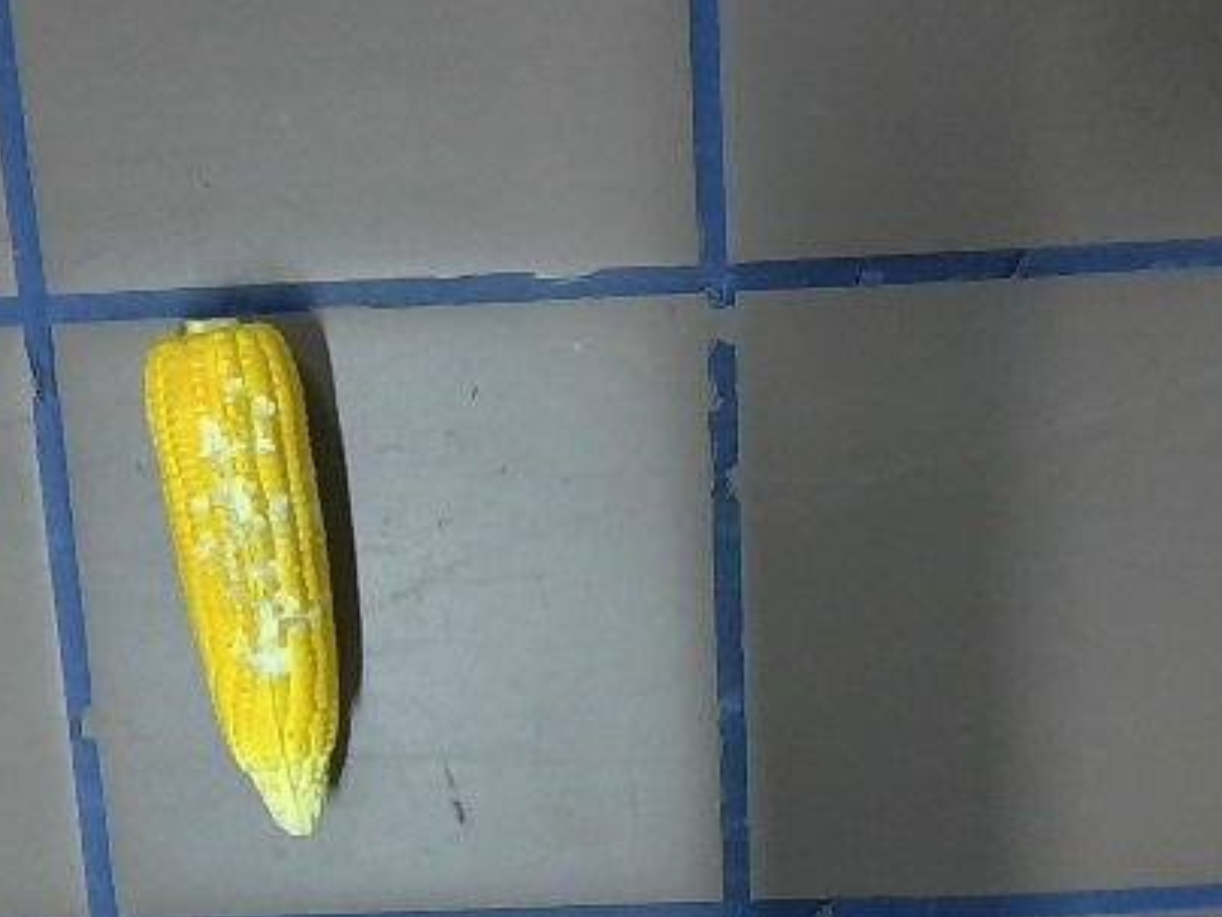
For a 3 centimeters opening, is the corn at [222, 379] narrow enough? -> No
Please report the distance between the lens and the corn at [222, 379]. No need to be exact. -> 44 centimeters
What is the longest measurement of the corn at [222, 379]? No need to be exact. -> 18 centimeters
